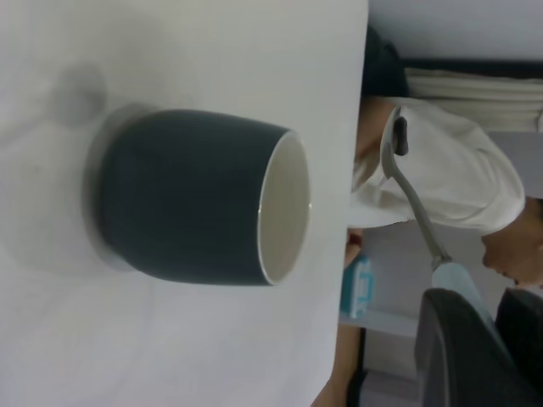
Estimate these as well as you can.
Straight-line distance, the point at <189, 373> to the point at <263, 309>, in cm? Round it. It's about 13 cm.
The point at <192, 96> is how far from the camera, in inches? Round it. 13 in.
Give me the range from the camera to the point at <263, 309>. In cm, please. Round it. I'd say 50 cm.
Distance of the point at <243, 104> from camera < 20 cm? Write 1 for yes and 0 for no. 0
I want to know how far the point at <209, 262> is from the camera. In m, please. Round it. I'd estimate 0.25 m.
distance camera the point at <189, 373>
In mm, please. I'd say 379 mm.
